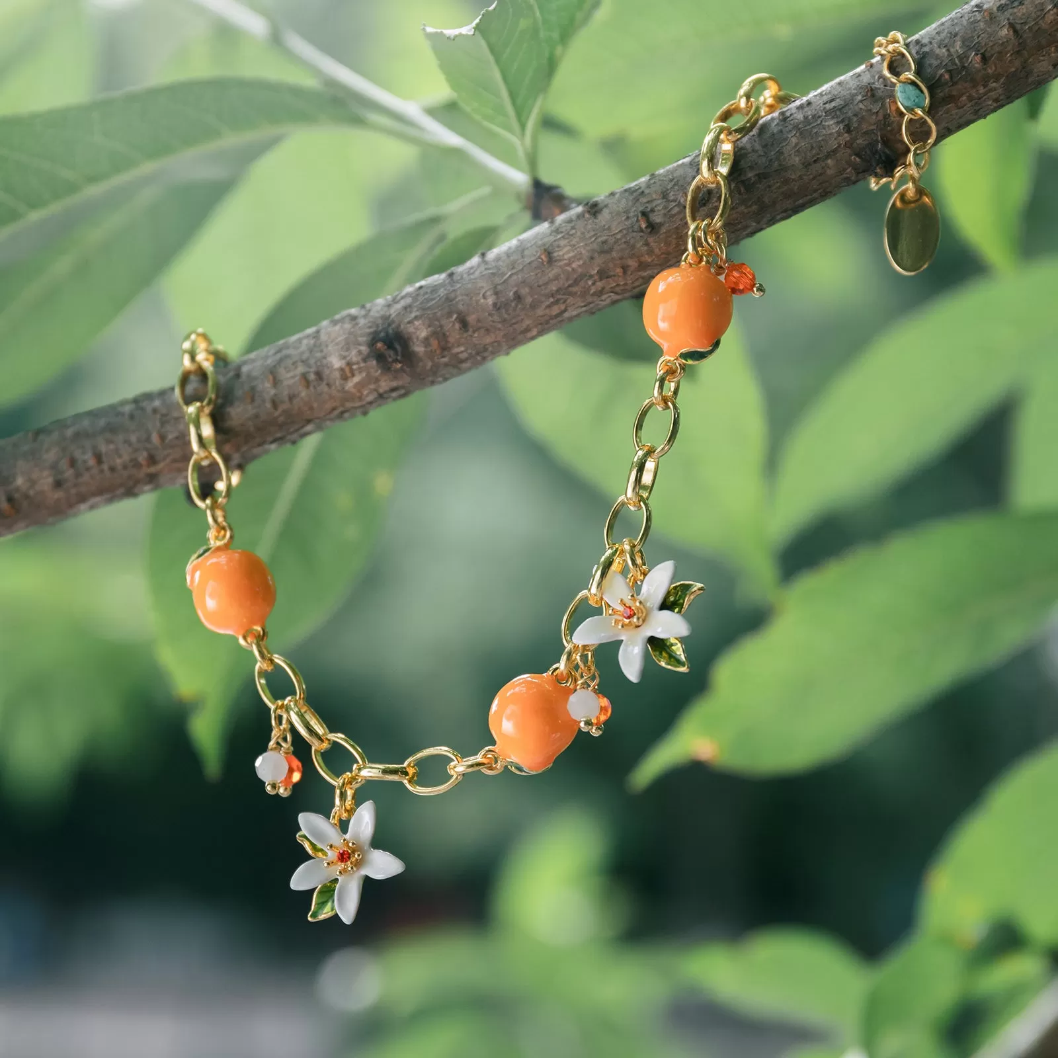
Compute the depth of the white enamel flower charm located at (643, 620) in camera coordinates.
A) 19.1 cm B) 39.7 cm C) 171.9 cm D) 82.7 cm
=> A
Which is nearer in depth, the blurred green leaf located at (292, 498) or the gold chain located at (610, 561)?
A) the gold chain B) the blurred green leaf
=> A
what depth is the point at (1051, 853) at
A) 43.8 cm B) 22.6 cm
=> B
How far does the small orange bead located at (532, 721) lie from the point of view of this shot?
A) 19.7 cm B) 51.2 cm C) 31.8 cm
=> A
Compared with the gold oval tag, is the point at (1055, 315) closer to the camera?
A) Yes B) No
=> B
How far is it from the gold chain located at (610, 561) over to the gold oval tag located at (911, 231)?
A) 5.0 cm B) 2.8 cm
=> A
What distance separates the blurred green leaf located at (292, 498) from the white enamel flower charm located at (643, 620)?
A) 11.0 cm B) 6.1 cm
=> B
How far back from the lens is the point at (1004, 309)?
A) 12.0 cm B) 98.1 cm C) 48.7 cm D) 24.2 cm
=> D
